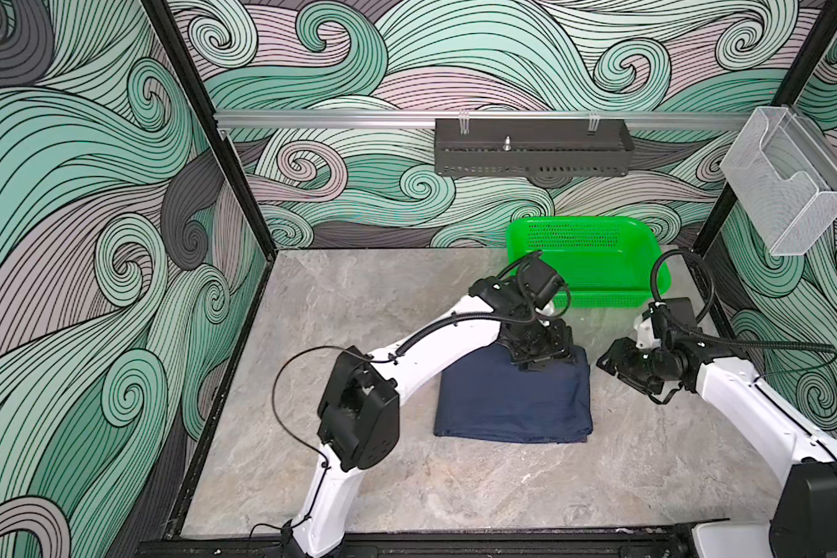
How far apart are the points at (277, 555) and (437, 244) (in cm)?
81.2
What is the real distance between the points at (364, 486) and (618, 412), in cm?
53.2
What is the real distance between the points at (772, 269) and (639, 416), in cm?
45.2
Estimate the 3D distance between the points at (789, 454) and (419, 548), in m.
0.59
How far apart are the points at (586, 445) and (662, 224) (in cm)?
67.5
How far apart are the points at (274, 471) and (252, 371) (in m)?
0.24
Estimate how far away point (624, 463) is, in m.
0.87
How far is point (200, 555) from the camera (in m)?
0.78
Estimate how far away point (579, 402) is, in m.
0.89
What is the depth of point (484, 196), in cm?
117.3
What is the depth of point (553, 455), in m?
0.88
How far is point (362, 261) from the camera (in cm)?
123.2
